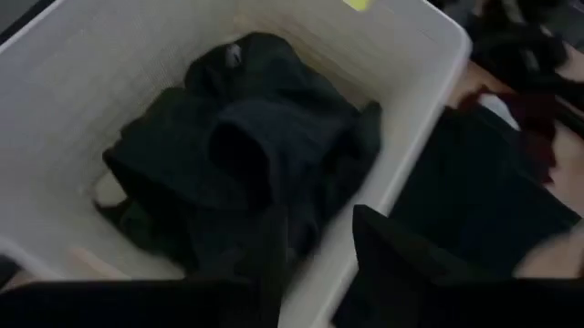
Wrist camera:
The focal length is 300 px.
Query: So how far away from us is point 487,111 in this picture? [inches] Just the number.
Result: 14.6
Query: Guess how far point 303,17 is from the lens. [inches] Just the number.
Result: 15.3
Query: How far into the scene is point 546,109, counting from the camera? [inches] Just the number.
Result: 21.2
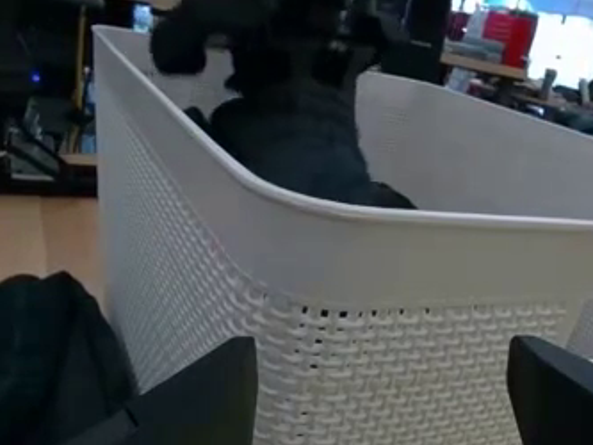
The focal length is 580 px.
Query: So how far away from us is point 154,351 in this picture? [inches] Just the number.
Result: 9.9
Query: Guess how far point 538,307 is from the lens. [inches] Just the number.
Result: 6.2
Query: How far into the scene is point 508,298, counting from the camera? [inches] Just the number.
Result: 6.0
